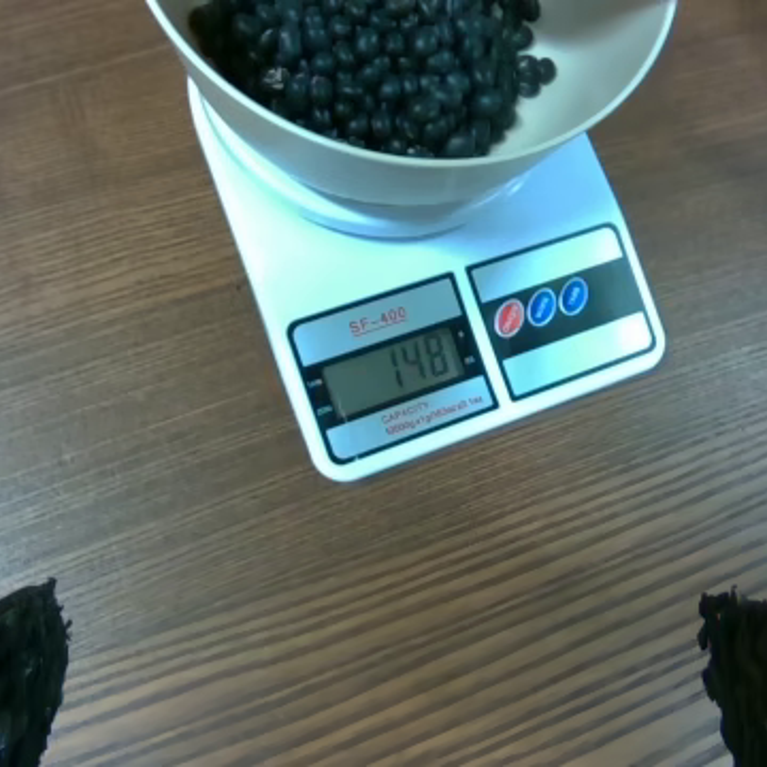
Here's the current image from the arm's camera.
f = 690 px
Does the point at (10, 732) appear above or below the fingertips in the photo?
The point at (10, 732) appears below the fingertips in the photo.
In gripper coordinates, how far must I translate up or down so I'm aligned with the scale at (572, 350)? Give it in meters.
For the arm to point straight at the scale at (572, 350), its up/down shift in the gripper's frame is 0.036 meters down.
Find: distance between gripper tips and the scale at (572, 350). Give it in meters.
About 0.198 meters straight-line.
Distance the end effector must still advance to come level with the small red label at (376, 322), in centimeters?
17.3 centimeters in the pointing direction.
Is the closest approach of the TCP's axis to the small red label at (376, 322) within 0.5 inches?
no
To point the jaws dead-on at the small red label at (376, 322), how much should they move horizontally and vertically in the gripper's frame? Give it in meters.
It's 0.010 meters left and 0.021 meters down in the gripper's frame.
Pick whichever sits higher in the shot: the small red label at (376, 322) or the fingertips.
The small red label at (376, 322) is higher in the shot.
